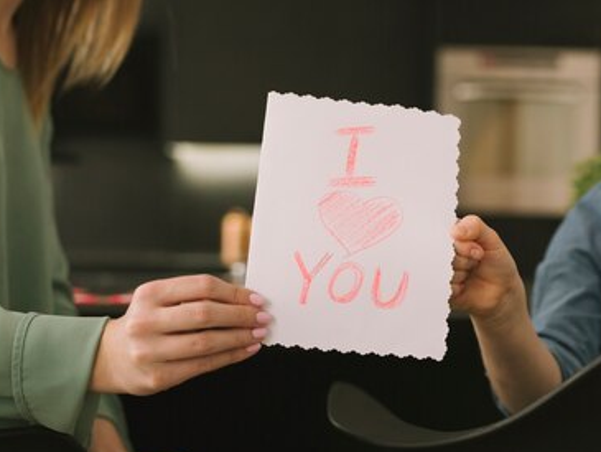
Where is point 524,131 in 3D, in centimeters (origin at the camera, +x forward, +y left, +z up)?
(414, -93, 39)

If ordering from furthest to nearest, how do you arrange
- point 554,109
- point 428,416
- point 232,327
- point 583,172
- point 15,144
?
point 554,109
point 583,172
point 428,416
point 15,144
point 232,327

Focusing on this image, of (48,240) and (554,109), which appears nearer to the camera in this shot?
(48,240)

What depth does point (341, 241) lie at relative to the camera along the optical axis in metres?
0.69

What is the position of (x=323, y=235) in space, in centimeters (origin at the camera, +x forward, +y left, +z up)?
(69, -2, -1)

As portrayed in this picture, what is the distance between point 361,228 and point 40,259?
0.57 m

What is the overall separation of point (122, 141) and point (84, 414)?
387 cm

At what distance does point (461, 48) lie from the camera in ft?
13.7

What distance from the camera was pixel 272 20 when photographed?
4346mm

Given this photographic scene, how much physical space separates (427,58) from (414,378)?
3.08 meters

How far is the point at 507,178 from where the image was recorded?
163 inches

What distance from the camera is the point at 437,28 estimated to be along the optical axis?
4188 millimetres

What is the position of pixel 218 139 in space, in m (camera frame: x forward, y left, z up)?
(4.42, 0.36, 0.38)

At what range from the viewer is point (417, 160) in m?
0.71

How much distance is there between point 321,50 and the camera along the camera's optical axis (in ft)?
14.2

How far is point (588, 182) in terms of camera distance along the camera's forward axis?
68.4 inches

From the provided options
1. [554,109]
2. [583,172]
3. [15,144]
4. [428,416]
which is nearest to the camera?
[15,144]

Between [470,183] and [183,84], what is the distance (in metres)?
1.31

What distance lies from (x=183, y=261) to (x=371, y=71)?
45.0 inches

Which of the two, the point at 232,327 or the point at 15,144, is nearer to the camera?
the point at 232,327

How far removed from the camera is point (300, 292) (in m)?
0.69

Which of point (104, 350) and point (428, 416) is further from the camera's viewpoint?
point (428, 416)

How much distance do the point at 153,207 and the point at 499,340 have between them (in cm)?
374
